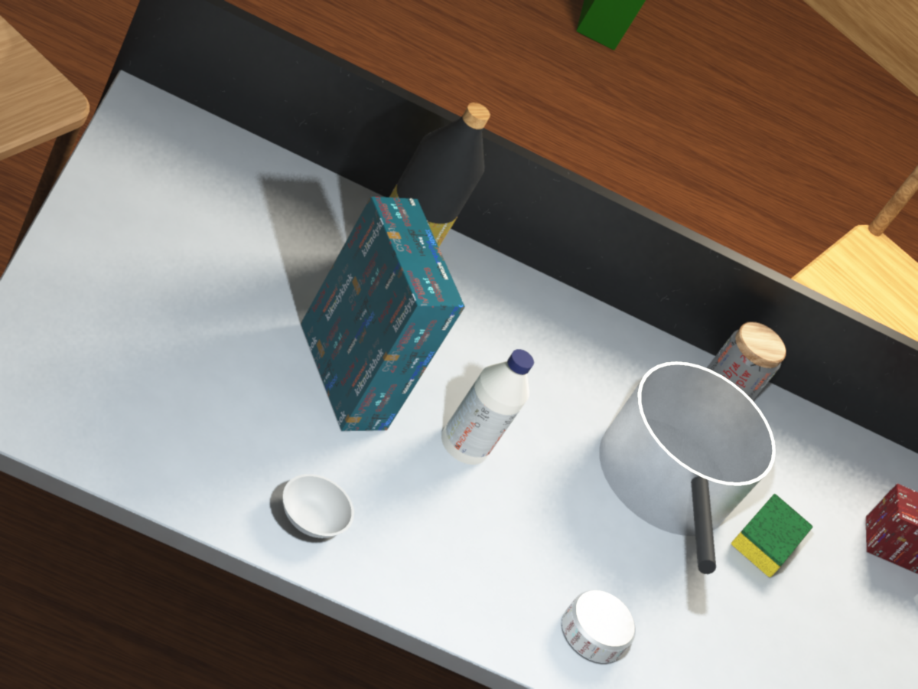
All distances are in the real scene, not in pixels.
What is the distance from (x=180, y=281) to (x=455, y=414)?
0.382 meters

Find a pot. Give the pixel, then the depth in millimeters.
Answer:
(696, 437), 2629 millimeters

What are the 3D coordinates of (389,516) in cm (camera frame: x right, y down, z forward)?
(-8.3, 20.5, 230.9)

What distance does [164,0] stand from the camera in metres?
2.557

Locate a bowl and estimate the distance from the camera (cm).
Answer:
[317, 506], 226.6 cm

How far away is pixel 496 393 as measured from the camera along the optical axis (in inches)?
92.25

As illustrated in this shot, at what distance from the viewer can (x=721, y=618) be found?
2433 mm

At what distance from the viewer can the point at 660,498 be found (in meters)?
2.460

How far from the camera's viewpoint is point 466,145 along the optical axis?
2393 mm

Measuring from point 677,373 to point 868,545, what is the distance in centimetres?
36.6

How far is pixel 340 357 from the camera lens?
2370 mm

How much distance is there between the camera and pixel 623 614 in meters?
2.316

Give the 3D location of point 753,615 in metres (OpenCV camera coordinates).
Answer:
(0.375, 0.345, 2.462)

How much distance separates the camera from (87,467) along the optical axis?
7.103 feet

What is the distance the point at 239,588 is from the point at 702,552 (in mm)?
974

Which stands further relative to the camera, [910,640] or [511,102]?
[511,102]

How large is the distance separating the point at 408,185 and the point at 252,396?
33.7 centimetres

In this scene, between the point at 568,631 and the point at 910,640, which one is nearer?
the point at 568,631

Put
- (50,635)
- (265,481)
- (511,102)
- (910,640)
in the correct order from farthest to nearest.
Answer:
(511,102), (50,635), (910,640), (265,481)
